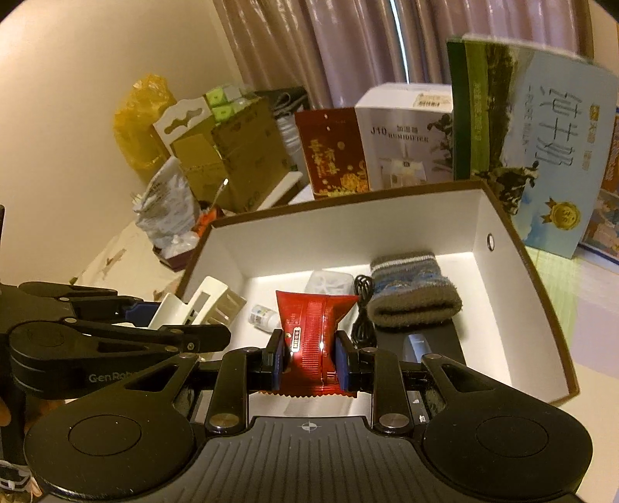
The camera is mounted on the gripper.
How far from the camera would you say the grey knitted sock seen at (x=412, y=294) is? Use mm. Leave out the unit.
=> 259
Could you estimate how far pixel (x=455, y=207) is from the camera? Use mm. Leave out the unit.
=> 303
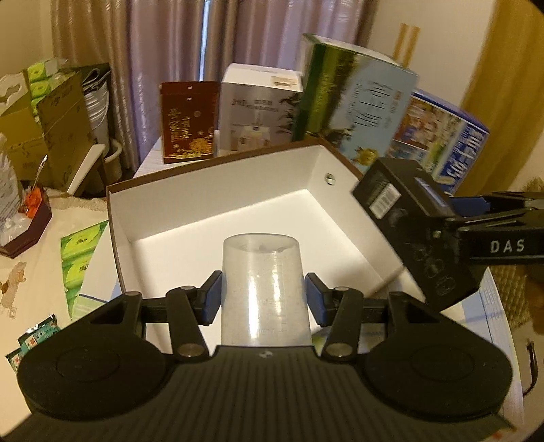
How far from the camera would you say the shaver box seen at (x=418, y=231) is? Use mm. Leave out the unit.
=> 144
Could you estimate how far the open white-lined box seen at (x=218, y=190) is from the camera? Use mm. Leave out the unit.
=> 384
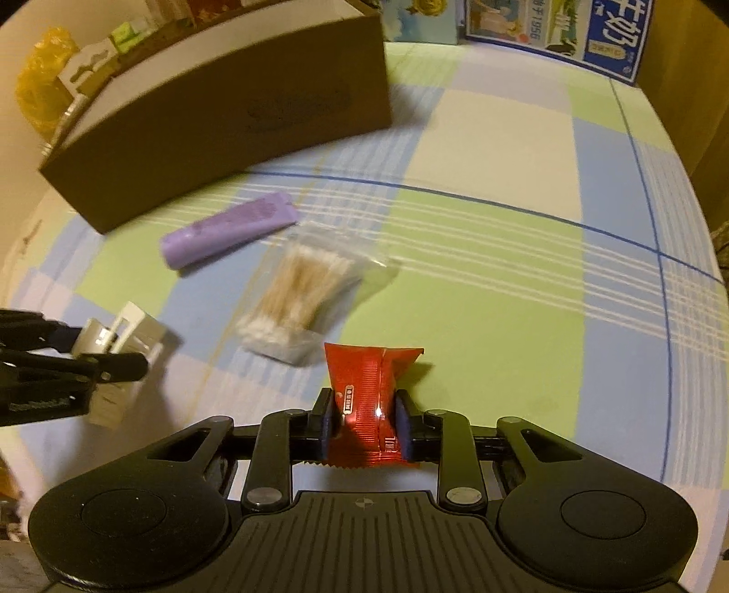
How far from the camera would you say the clip seen at (x=132, y=332) is? Use mm. Leave out the unit.
=> 181
Could you estimate how far the red snack packet seen at (x=364, y=402) is from the camera? Use mm. Leave out the unit.
=> 129
